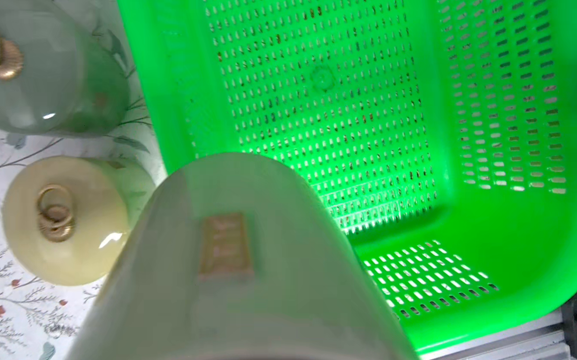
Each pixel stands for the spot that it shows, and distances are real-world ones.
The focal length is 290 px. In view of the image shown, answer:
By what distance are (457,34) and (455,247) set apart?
6.54 inches

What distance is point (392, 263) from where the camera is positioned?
0.872 ft

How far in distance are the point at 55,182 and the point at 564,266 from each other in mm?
334

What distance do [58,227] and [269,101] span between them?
0.182 m

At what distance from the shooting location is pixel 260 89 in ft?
0.844

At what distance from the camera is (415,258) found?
0.872 feet

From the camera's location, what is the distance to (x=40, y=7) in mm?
155

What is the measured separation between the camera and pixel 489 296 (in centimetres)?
22.2

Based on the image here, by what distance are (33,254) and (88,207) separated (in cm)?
4.5

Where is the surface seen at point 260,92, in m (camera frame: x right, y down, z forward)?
(-0.027, -0.072, 0.259)

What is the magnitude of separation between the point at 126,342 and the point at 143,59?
14.8 centimetres

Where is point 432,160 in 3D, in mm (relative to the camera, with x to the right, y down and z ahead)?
(130, -16, 289)

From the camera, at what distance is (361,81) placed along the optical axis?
271mm

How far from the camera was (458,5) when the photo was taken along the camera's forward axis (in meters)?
0.258

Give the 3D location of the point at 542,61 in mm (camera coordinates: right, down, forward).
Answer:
(163, -71, 218)

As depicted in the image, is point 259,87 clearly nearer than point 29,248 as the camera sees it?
No

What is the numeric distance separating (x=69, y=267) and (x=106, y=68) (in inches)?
5.16

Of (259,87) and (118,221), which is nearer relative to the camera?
(118,221)

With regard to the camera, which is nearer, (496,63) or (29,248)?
(29,248)

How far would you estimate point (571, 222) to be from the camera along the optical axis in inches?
8.63

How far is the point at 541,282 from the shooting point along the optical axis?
0.222 meters
